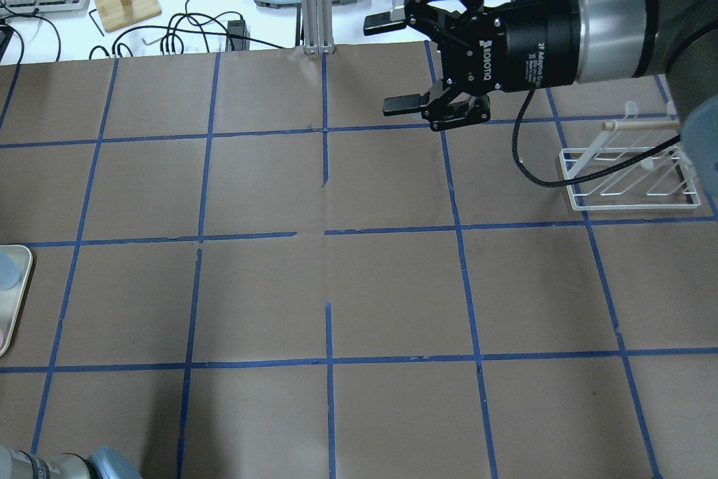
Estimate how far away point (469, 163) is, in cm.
93.2
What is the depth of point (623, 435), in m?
0.716
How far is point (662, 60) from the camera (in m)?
0.358
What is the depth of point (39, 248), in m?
0.906
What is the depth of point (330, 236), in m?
0.880
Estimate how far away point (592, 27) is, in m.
0.358
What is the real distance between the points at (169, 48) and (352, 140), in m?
0.561
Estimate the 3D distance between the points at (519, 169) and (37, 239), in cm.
95.3
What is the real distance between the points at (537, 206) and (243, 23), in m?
0.857
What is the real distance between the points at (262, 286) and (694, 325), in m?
0.734
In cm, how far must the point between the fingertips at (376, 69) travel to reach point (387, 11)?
6.0
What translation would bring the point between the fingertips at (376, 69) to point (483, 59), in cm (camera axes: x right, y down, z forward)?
9.0, 0.6, -4.2
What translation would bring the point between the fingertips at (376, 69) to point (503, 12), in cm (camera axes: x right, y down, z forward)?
9.5, -2.1, -7.2
